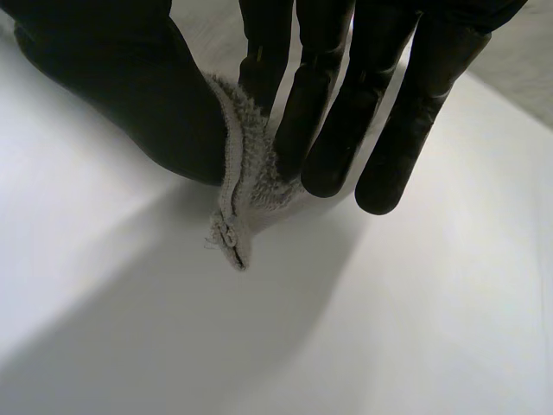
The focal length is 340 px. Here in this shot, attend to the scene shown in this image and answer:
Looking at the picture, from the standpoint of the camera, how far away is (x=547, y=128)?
55.4cm

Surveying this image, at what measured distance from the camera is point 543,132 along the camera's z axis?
54.0 centimetres

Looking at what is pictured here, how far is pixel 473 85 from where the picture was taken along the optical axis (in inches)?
21.41

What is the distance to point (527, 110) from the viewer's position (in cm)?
55.9

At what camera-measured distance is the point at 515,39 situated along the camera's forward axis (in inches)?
20.52

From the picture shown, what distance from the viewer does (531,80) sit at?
1.761 ft
